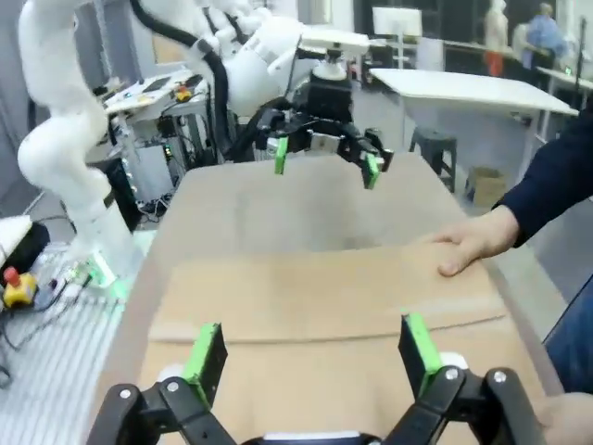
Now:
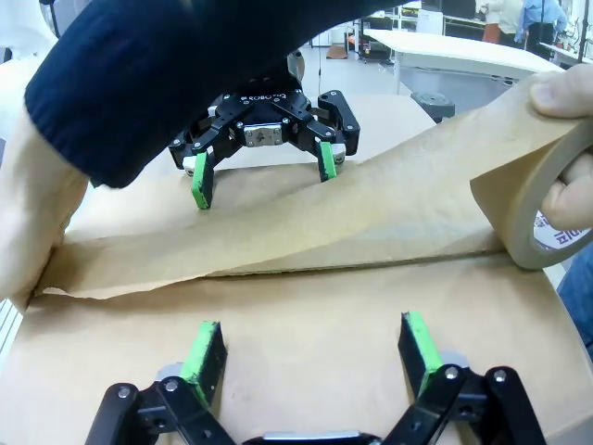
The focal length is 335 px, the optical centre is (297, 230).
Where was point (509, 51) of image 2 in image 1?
[508, 85]
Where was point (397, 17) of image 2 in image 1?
[398, 44]
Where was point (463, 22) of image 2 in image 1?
[463, 47]
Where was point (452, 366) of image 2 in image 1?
on the gripper
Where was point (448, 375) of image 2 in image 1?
on the gripper
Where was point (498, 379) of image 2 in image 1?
on the gripper
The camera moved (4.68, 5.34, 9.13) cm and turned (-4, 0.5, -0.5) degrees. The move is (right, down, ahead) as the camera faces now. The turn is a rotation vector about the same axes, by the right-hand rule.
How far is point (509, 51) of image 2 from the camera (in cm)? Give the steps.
In image 1: (508, 85)
Lens distortion: too large to triangulate
Estimated depth: about 135.5 cm
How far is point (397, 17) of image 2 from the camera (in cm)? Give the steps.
In image 1: (398, 44)
Lens distortion: too large to triangulate
Estimated depth: about 343.6 cm
